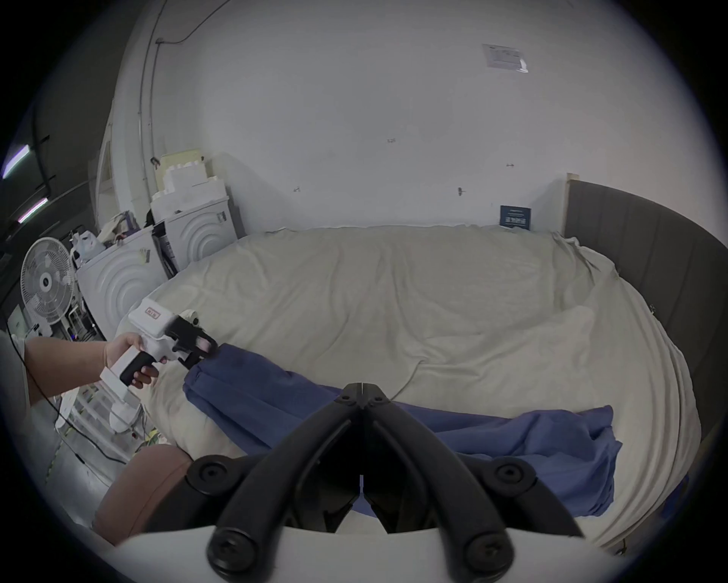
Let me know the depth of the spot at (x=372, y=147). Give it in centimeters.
98.5
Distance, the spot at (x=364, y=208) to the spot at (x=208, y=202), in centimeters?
110.4
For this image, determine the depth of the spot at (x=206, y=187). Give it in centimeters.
116.3
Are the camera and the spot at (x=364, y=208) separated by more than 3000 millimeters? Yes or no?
No
